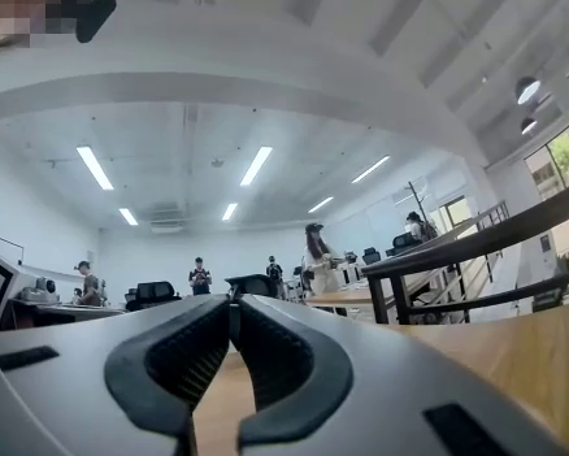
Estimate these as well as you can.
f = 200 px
Checking: how far is pixel (386,57) from my camera right now?
A: 5.1m B: 2.5m C: 1.2m
B
What depth would a depth sensor at the camera report for pixel (252,165)?
A: 6.4m B: 3.2m
B
Which is the far one, pixel (350,224) or pixel (261,160)?
A: pixel (261,160) B: pixel (350,224)
B
Give me the range from the camera to pixel (261,240).
A: 3.0m B: 14.3m C: 31.3m D: 6.5m
D
